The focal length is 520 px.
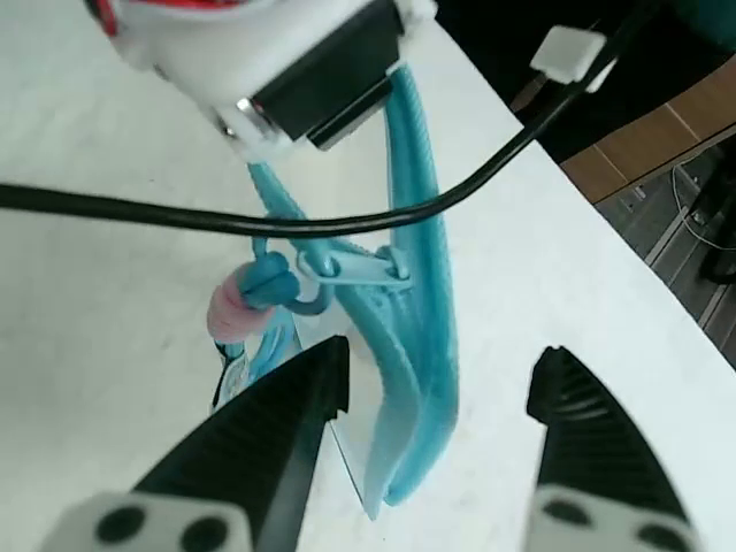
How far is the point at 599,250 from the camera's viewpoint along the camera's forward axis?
46.1cm

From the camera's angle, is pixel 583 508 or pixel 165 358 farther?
pixel 165 358

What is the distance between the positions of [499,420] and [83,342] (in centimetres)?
27.4

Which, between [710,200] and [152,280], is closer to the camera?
[152,280]

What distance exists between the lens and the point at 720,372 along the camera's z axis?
47.2cm

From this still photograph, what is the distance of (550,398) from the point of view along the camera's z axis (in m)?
0.11

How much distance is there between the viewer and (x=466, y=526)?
34.0 cm

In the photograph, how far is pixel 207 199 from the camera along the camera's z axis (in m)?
0.34

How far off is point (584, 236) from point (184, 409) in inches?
13.96

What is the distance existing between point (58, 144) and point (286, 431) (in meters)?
0.29

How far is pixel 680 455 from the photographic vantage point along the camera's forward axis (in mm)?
429

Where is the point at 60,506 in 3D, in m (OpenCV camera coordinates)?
(-0.151, 0.119, 0.262)

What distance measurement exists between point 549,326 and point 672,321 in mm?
137

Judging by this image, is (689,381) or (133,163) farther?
(689,381)

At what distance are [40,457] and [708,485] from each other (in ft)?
1.60

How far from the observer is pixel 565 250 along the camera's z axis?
44.7cm

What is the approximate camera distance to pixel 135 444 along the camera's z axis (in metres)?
0.28

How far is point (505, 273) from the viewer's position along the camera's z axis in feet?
1.36

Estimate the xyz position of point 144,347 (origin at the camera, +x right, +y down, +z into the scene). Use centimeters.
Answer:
(-12.3, 4.5, 29.8)

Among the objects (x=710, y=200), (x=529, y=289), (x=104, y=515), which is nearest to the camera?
(x=104, y=515)

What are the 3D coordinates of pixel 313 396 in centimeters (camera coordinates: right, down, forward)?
(-1.0, 2.7, 11.2)

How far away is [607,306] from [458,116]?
0.674 ft

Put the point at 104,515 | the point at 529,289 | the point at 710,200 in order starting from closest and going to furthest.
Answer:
1. the point at 104,515
2. the point at 529,289
3. the point at 710,200
